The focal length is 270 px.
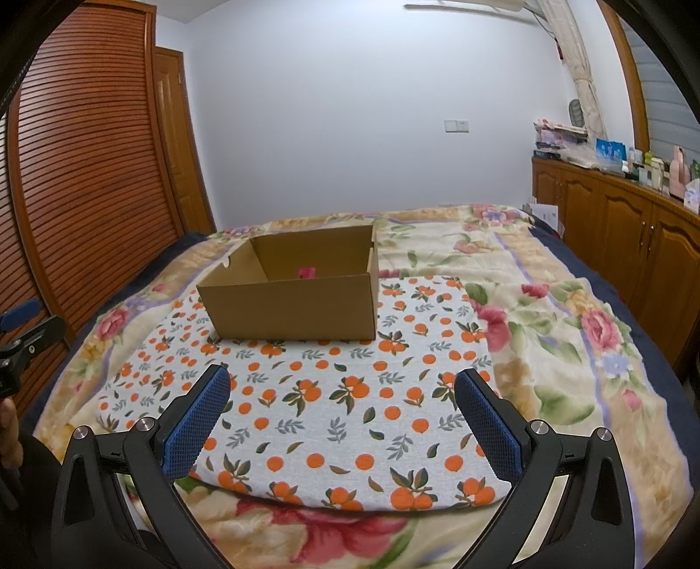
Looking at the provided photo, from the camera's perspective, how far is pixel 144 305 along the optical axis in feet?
1.947

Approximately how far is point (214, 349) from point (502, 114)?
2094 mm

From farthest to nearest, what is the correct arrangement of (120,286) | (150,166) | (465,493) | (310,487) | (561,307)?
(150,166) → (120,286) → (561,307) → (310,487) → (465,493)

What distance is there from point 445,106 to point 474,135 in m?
0.283

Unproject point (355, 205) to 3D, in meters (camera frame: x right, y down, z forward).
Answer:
(0.088, -0.613, 1.882)

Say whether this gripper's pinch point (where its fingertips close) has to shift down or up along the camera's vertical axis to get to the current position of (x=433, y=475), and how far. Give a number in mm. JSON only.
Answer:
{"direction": "down", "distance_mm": 161}

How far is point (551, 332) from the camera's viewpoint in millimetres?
385

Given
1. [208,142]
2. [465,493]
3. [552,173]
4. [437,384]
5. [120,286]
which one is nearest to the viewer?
[465,493]

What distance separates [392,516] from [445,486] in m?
0.064

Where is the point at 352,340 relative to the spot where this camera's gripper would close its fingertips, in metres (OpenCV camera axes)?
(0.016, 0.047, 0.314)

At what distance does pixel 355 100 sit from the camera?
1.489 metres

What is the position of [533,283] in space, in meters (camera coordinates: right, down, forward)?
(0.465, -0.017, 0.537)

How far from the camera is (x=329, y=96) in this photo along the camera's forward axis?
1491mm

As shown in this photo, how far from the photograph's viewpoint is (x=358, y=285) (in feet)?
1.256

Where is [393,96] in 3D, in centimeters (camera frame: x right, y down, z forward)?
(33.6, -129.6, 143.6)

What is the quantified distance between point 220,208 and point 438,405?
2231 mm

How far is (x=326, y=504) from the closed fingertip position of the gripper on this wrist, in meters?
0.206

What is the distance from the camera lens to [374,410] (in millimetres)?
317

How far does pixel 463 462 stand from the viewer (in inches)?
9.05

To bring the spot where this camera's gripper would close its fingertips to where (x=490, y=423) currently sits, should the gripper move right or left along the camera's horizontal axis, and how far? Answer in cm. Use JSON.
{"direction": "right", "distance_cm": 5.1}

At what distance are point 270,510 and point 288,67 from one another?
218.6 cm

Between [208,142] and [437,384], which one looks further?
[208,142]

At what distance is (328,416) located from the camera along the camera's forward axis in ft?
1.048

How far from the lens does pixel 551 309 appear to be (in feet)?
1.426

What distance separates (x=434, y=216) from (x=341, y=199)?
1.016 m

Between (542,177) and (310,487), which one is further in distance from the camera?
(542,177)

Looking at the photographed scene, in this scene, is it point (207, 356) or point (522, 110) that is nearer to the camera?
point (207, 356)
